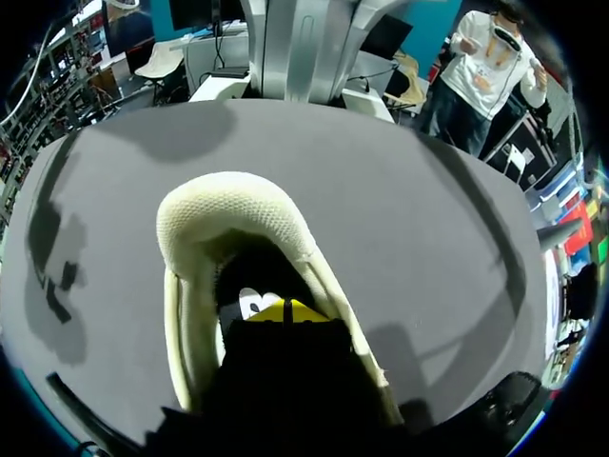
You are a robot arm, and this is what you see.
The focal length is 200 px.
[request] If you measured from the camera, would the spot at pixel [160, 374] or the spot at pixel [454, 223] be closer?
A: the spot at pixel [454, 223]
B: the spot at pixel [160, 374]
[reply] B
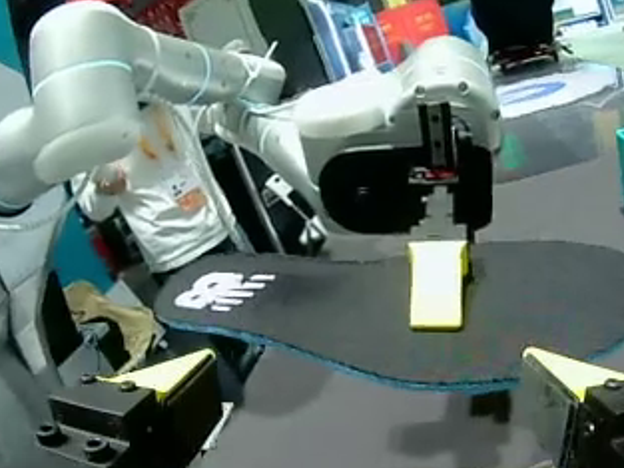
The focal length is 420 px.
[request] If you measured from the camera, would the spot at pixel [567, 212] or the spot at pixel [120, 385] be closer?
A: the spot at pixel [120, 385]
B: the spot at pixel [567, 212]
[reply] A
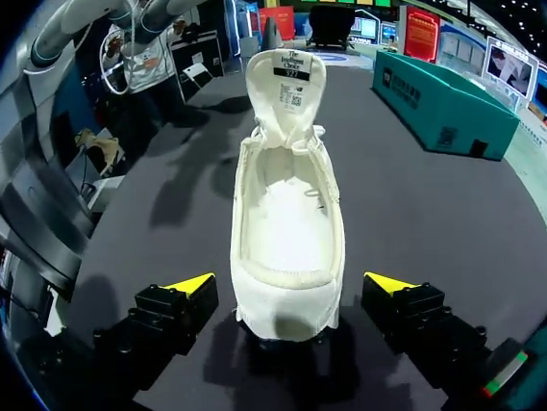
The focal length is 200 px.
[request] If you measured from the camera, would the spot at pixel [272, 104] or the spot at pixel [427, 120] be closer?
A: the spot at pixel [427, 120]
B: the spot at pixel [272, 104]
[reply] B
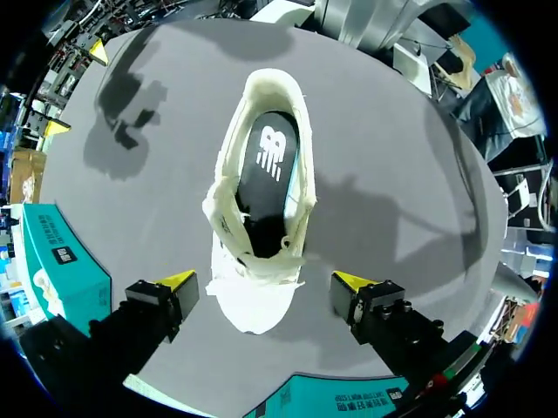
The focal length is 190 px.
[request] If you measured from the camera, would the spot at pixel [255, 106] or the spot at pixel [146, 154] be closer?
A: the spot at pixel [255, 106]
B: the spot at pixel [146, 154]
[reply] A
